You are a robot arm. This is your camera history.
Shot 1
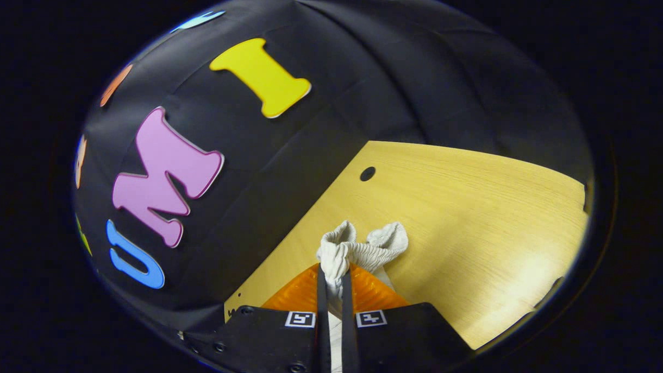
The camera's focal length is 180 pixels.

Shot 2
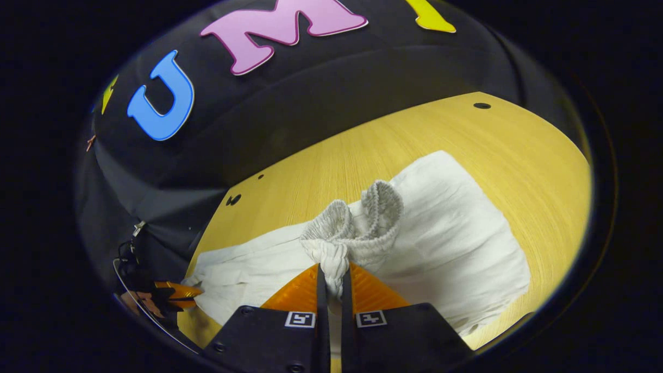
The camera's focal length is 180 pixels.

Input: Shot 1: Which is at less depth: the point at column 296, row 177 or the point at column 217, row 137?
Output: point at column 217, row 137
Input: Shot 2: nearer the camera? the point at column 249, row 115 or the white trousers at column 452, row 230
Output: white trousers at column 452, row 230
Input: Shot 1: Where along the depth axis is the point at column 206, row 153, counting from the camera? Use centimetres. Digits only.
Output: 37.1
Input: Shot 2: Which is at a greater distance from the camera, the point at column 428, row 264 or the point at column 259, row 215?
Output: point at column 259, row 215
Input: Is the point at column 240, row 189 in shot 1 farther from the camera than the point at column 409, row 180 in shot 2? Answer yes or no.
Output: yes
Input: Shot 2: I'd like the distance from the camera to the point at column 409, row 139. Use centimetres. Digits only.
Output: 34.7
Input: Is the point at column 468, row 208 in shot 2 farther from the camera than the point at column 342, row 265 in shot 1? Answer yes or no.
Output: yes
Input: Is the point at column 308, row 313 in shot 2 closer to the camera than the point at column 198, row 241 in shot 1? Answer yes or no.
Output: yes
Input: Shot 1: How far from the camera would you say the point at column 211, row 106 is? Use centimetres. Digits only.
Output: 34.0
